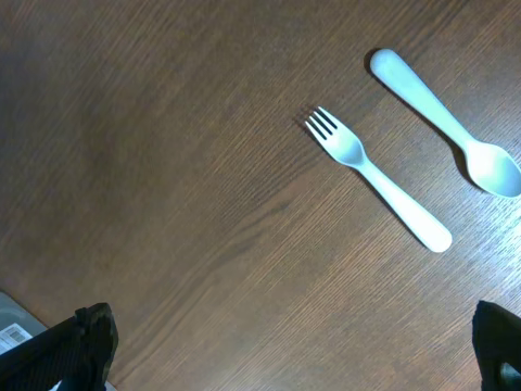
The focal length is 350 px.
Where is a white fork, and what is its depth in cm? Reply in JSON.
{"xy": [335, 137], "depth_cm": 29.1}
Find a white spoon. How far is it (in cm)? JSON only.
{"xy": [495, 172], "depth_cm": 28.3}
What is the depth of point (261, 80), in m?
0.294
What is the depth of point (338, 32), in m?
0.283
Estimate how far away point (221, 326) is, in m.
0.332
